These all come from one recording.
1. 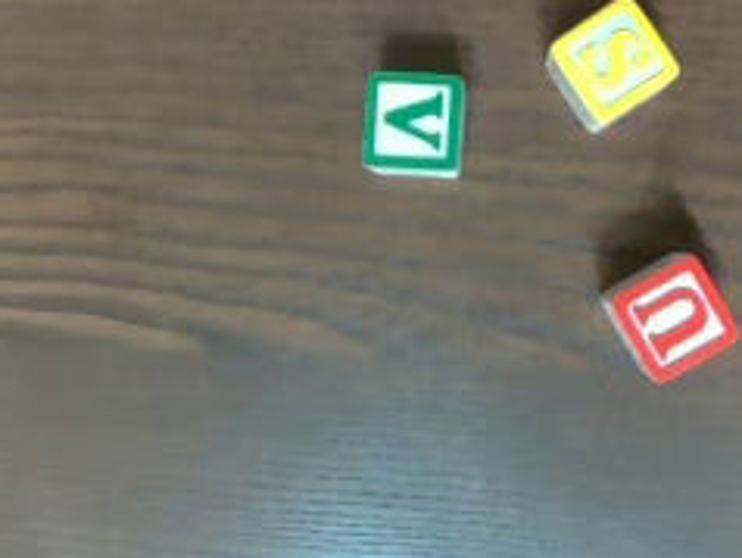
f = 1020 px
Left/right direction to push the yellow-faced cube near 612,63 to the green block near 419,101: left.
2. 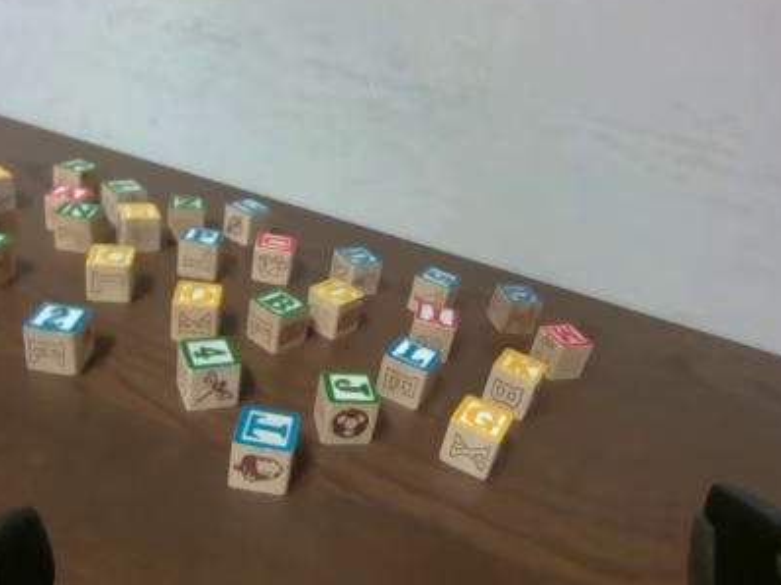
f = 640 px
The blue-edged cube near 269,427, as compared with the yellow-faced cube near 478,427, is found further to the left in the image.
